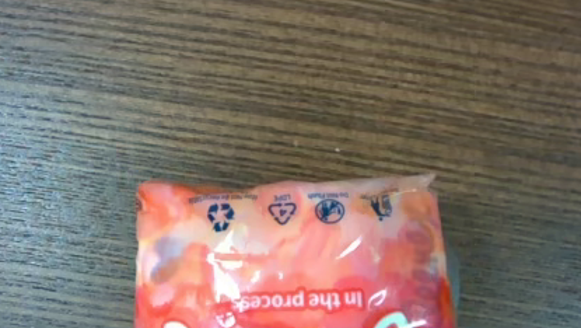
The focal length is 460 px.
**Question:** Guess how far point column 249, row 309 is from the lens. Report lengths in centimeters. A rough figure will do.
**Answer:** 7 cm.

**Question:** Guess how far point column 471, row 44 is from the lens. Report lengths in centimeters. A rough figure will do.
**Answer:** 11 cm.

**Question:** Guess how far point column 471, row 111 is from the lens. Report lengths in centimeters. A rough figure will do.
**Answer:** 11 cm.

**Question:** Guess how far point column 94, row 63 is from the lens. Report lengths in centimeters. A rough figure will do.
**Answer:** 11 cm.

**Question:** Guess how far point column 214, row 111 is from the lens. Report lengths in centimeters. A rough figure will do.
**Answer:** 11 cm.

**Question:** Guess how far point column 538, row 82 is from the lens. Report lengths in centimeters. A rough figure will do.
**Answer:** 11 cm.

